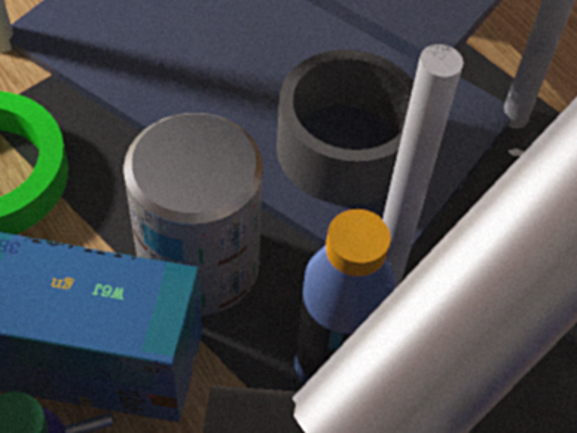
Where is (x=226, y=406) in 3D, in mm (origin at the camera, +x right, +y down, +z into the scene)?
(-23, 71, 366)

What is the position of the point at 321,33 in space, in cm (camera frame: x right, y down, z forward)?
(2.5, -13.5, 71.8)

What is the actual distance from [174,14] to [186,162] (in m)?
0.235

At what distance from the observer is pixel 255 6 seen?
72.9 centimetres

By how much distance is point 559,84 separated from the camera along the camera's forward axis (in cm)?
181.7

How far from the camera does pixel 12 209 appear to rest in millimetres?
603

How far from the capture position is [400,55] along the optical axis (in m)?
0.709

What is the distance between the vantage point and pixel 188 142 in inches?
20.84

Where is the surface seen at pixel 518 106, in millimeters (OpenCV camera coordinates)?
(160, -77, 670)

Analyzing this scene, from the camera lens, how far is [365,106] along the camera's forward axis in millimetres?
676

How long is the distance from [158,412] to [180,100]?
0.228 metres

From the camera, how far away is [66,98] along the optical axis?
2.242ft

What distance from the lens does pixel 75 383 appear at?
0.534 m

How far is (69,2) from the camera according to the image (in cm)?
72.2
